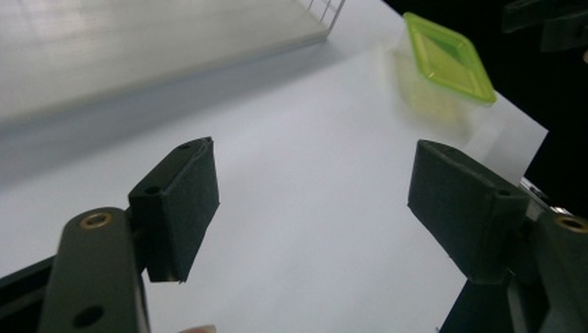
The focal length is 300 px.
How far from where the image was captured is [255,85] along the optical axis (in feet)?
1.03

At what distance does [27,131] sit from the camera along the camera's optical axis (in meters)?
0.21

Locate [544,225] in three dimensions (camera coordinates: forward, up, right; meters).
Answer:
(0.069, -0.014, 0.058)

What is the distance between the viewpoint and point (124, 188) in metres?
0.21

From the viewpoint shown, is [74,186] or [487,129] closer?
[74,186]

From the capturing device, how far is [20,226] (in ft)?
0.58

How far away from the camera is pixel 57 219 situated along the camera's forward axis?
0.18 meters

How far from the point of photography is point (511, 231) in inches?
3.00

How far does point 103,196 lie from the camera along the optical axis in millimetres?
203

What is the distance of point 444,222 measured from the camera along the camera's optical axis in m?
0.09

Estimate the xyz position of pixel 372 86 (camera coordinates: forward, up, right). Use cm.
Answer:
(38.3, 10.1, 10.2)

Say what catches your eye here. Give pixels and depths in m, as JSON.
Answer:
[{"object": "bench", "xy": [312, 175], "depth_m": 0.272}]

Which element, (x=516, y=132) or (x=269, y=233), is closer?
(x=269, y=233)

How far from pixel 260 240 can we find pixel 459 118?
13.15 inches

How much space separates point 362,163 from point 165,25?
0.24m

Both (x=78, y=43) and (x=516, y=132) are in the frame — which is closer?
(x=78, y=43)

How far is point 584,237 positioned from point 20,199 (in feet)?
0.86

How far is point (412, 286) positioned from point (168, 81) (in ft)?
0.90
